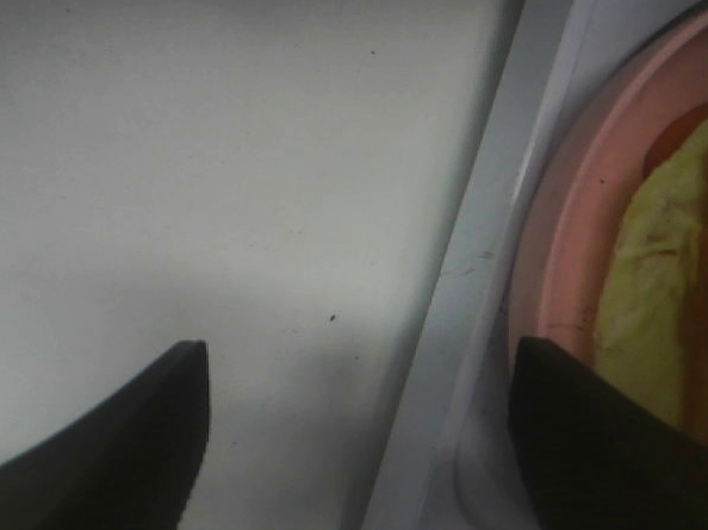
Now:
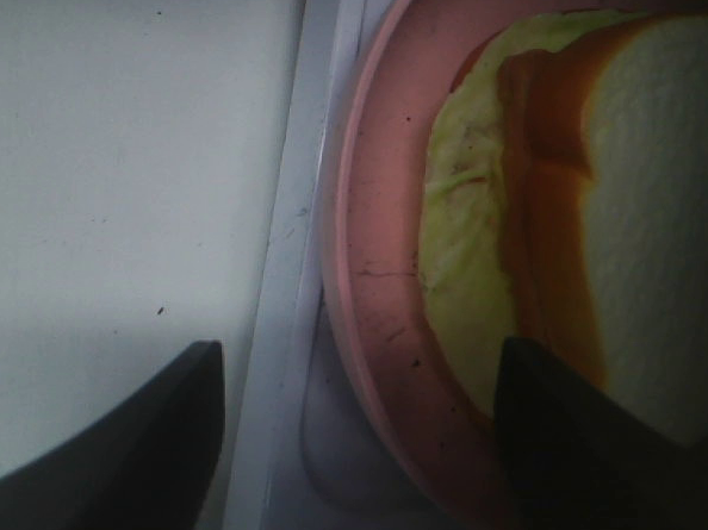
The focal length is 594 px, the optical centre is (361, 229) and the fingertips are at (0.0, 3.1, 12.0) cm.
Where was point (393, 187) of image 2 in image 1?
[578, 244]
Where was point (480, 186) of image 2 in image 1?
[670, 259]
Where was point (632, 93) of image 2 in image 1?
out of view
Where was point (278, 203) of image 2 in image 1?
[455, 239]
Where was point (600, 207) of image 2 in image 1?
out of view
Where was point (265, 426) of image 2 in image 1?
[423, 442]
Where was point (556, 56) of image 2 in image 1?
out of view
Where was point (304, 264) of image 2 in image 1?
[483, 303]
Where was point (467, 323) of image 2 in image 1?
[633, 386]
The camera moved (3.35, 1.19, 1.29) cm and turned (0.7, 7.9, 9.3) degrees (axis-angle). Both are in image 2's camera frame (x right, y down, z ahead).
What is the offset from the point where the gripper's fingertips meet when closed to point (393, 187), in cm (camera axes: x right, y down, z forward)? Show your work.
Match in image 1: (578, 244)
Lens distortion: small
With the camera's turn undone = (578, 244) rotated by (-0.7, -7.9, -9.3) degrees = (490, 223)
Shift in x = 490 − 393 = 97 px
Pixels from centre = 490 − 361 = 129 px
Depth = (focal length × move right − pixels from centre × move ahead) ÷ shift = (594 × 3.35 − 129 × 1.29) ÷ 97 = (1989.9 − 166.41) ÷ 97 = 1823.49 ÷ 97 = 18.8 cm
Right of the camera = (x − centre x) × depth ÷ focal length = (393 − 361) × 18.8 ÷ 594 = 1.0 cm
Down from the camera = (y − centre y) × depth ÷ focal length = (187 − 229) × 18.8 ÷ 594 = -1.3 cm
From the fingertips = (right, down, depth) − fingertips = (1.0, -1.3, 18.8) − (0.0, 3.1, 12.0) = (1.0, -4.4, 6.8) cm
Between the fingers? no
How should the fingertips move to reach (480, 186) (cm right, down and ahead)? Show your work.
Match in image 1: (670, 259)
Lens distortion: small
With the camera's turn undone = (670, 259) rotated by (-0.7, -7.9, -9.3) degrees = (574, 223)
Shift in x = 574 − 480 = 94 px
Pixels from centre = 574 − 361 = 213 px
Depth = (focal length × move right − pixels from centre × move ahead) ÷ shift = (594 × 3.35 − 213 × 1.29) ÷ 94 = (1989.9 − 274.77) ÷ 94 = 1715.13 ÷ 94 = 18.2 cm
Right of the camera = (x − centre x) × depth ÷ focal length = (480 − 361) × 18.2 ÷ 594 = 3.6 cm
Down from the camera = (y − centre y) × depth ÷ focal length = (186 − 229) × 18.2 ÷ 594 = -1.3 cm
From the fingertips = (right, down, depth) − fingertips = (3.6, -1.3, 18.2) − (0.0, 3.1, 12.0) = (3.6, -4.4, 6.2) cm
Between the fingers? no
